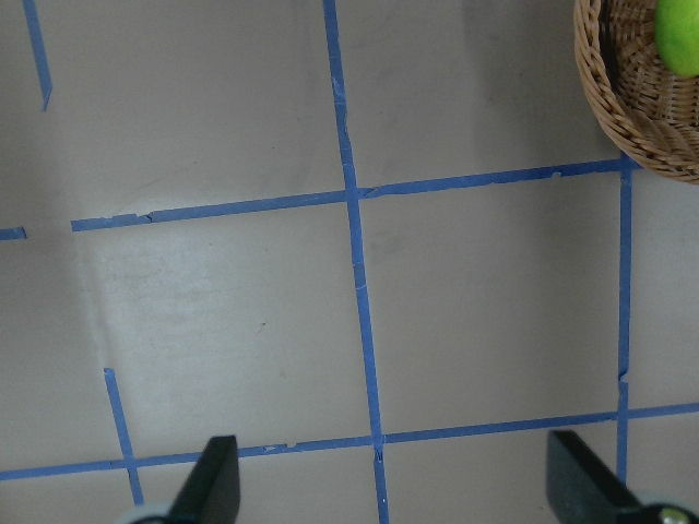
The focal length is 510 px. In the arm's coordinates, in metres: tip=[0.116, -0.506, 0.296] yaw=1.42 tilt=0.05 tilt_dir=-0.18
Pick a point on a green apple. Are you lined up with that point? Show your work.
Green apple: at (671, 27)
Spot straight below the gripper: (368, 276)
Error right in the picture ≈ 0.211 m
Error up in the picture ≈ 0.186 m
Picture right, in the arm's axes = (cos(yaw), sin(yaw)) = (cos(1.42), sin(1.42)) = (0.150, 0.989)
Picture up, in the arm's axes = (-sin(yaw), cos(yaw)) = (-0.989, 0.150)
Move = error right * picture right + error up * picture up = 0.211 * (0.150, 0.989) + 0.186 * (-0.989, 0.150) = (-0.152, 0.237) m
New position = tip + move = (0.116, -0.506) + (-0.152, 0.237) = (-0.036, -0.269) m
Length of the move = sqrt((-0.152)^2 + 0.237^2) = 0.282 m
Lined up (within 0.02 m)? 0.282 >= 0.02, so no
